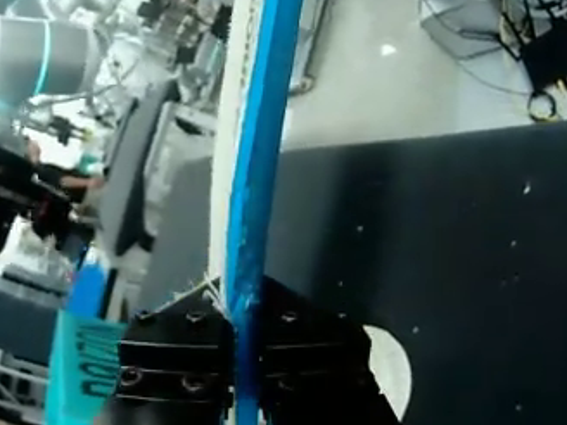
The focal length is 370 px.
Prompt: Compared with the surface at <11, 418>, is the surface at <382, 126> closer to the camera? Reply YES or NO.
Response: YES

Prompt: Straight-line distance, the surface at <199, 44> to the surface at <382, 126>?
Response: 2.43 m

Prompt: At what distance from the camera does the surface at <407, 144> appear?
Response: 0.25 m

Prompt: Tell me the distance from the viewpoint to the surface at <389, 358>.
Response: 0.21 m

Prompt: Estimate the distance from the camera to the surface at <144, 253>.
Response: 1.32 m

Prompt: How much farther off is the surface at <199, 44> than the surface at <384, 82>?
Response: 1.72 m

Prompt: I need the actual distance from the surface at <384, 82> to the surface at <11, 418>, not the on-screen one.
Response: 4.62 m

